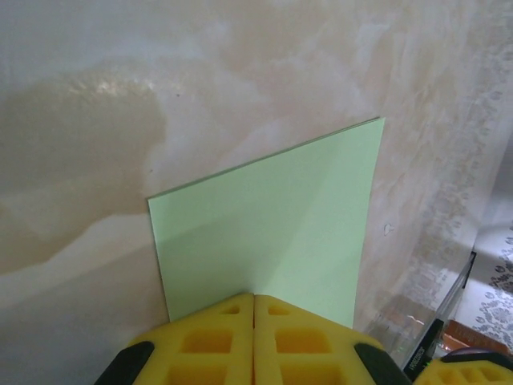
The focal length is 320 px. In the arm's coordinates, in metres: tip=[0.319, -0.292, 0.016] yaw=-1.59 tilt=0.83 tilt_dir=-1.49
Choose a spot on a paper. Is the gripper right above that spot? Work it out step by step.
Paper: at (264, 233)
Going straight down, the gripper lands at: (249, 307)
Error right in the image ≈ 0.006 m
Error up in the image ≈ 0.024 m
Image right, in the arm's axes = (cos(yaw), sin(yaw)) = (cos(-1.59), sin(-1.59)) = (-0.019, -1.000)
Image up, in the arm's axes = (-sin(yaw), cos(yaw)) = (1.000, -0.019)
Move = error right × image right + error up × image up = 0.006 × (-0.019, -1.000) + 0.024 × (1.000, -0.019) = (0.024, -0.006) m
Target = tip + move = (0.319, -0.292) + (0.024, -0.006) = (0.343, -0.298) m
Length of the move = √(0.024² + (-0.006)²) = 0.025 m
Lined up (within 0.02 m)? 0.025 ≥ 0.02, so no
